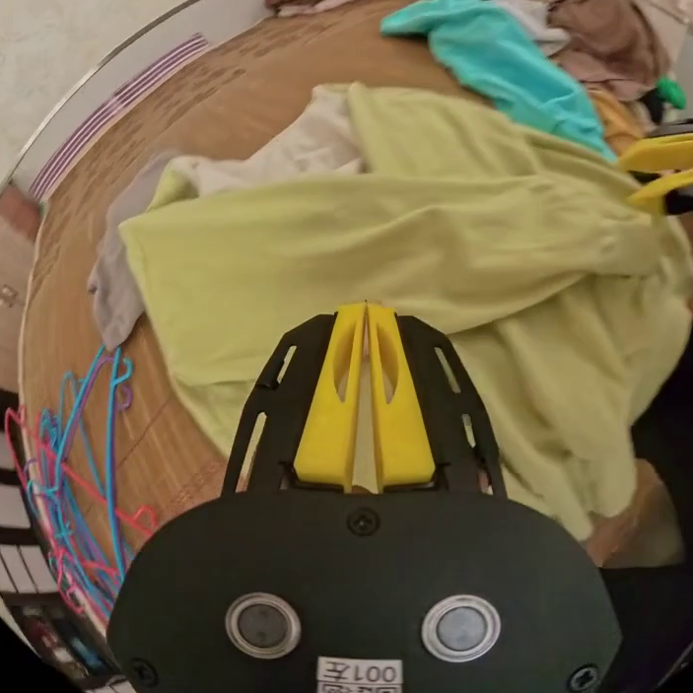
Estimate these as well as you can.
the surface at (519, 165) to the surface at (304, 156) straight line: 26.6cm
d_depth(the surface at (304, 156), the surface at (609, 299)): 12.9cm
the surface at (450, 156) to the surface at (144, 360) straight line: 43.8cm
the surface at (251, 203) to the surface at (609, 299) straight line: 35.3cm
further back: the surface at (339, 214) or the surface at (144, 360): The surface at (144, 360)
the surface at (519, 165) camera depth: 21.6cm
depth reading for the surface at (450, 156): 23.5cm
